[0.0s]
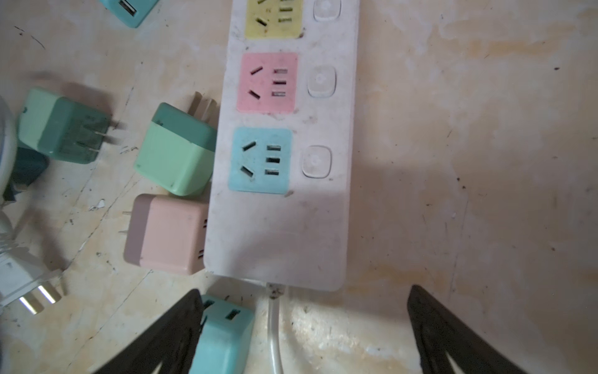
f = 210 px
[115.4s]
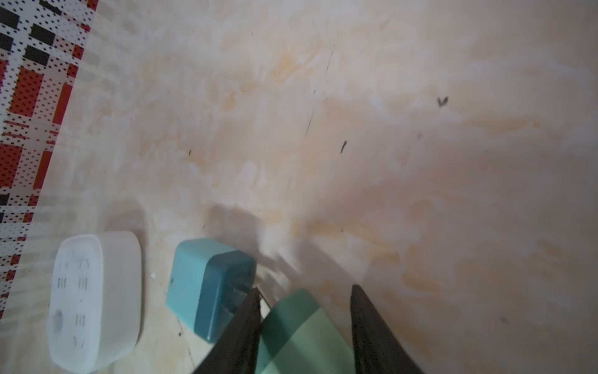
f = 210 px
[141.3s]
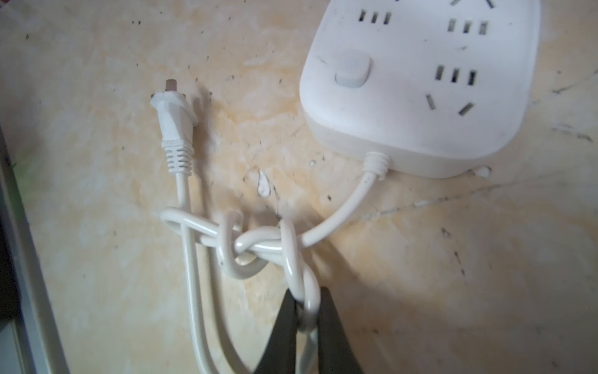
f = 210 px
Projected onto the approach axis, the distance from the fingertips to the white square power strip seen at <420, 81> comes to 36 mm.
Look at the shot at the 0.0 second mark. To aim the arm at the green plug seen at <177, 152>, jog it 73 mm left and 46 mm up.
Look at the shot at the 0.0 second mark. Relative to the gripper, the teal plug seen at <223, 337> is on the left.
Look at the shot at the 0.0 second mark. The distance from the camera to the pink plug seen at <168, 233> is 119 mm.
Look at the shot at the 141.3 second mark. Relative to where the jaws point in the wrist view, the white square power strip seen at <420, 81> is 83 mm up.
